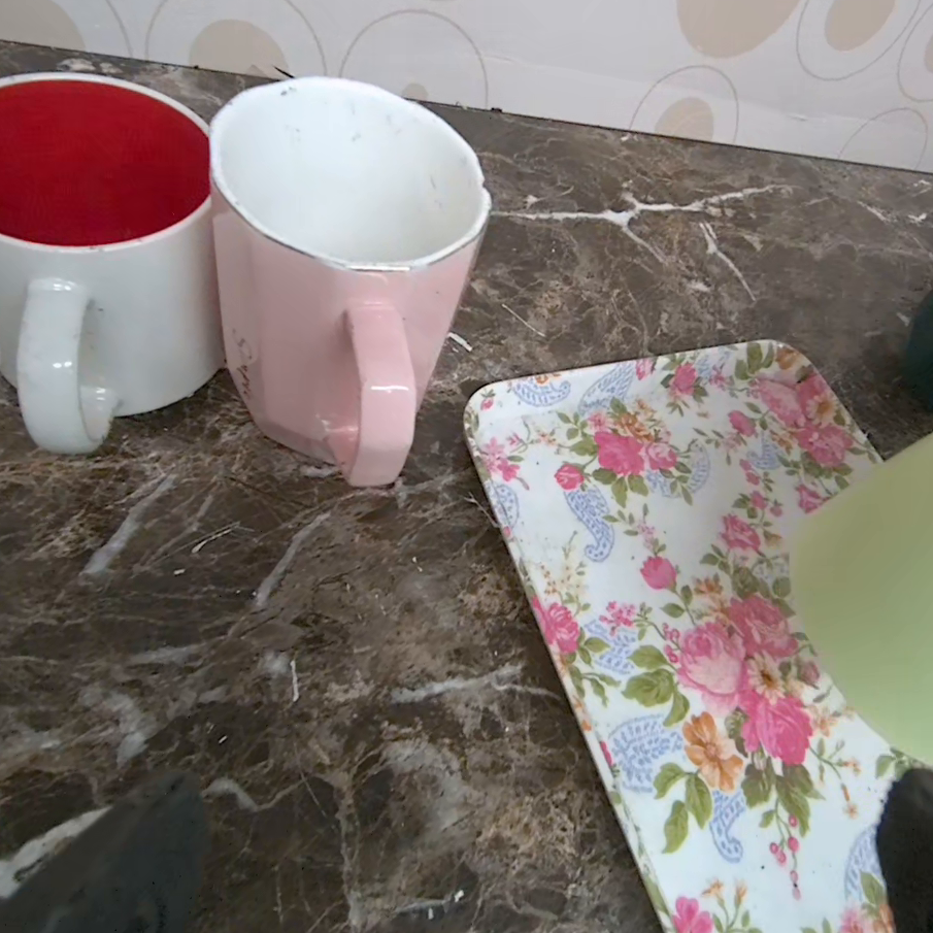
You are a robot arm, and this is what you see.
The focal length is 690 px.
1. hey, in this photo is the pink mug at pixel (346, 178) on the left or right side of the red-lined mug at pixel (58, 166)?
right
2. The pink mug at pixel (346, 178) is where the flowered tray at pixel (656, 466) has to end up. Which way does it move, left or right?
left
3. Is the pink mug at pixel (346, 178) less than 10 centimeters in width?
yes
